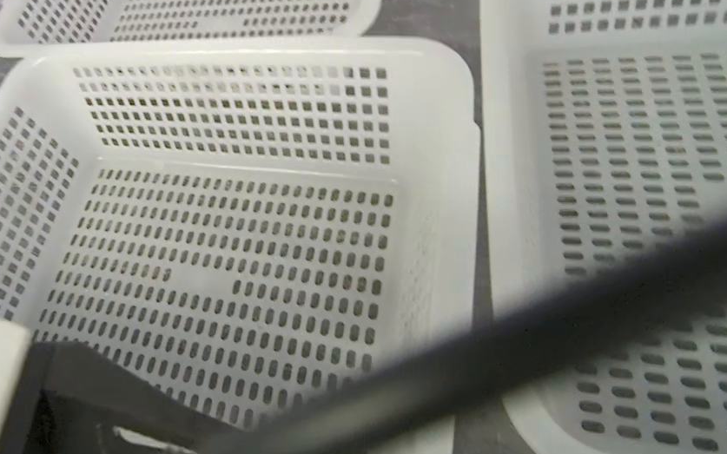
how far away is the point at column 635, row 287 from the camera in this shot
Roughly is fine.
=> 99 mm.
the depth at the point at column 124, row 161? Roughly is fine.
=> 482 mm.
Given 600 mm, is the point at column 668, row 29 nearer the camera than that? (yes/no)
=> Yes.
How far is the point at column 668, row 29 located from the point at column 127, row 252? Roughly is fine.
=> 423 mm.
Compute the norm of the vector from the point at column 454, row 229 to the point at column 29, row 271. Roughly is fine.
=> 323 mm.
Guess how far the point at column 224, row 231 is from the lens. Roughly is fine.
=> 443 mm.
